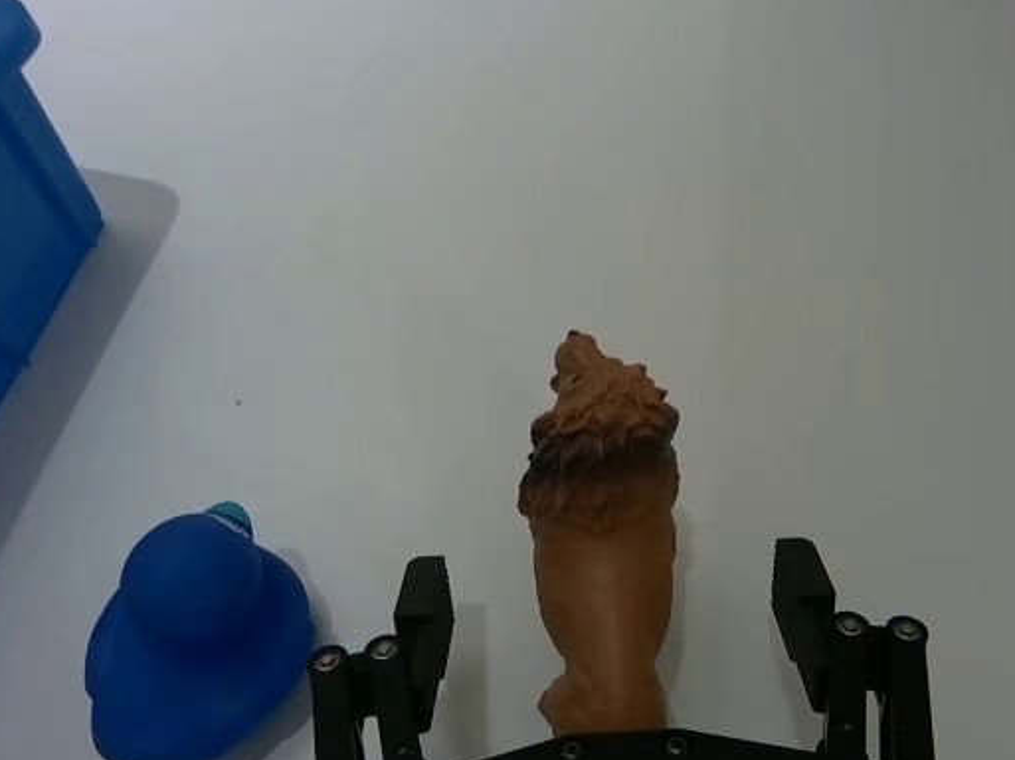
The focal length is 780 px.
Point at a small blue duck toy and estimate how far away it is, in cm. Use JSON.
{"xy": [192, 642], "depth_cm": 15.4}
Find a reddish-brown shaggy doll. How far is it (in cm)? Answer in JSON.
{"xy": [602, 515], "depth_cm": 15.1}
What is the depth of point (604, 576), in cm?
14.8
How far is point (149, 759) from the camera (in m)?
0.15
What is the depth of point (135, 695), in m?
0.16
